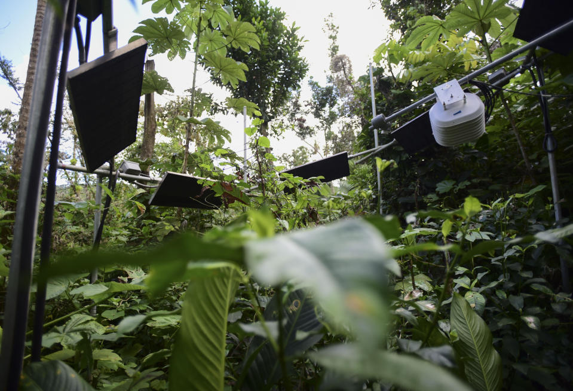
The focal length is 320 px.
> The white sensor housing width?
about 207 mm
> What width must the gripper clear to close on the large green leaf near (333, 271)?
about 78 mm
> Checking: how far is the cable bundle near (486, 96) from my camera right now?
about 1360 mm
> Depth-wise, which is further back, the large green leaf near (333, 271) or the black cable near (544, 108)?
the black cable
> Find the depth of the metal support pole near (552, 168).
about 1046 mm
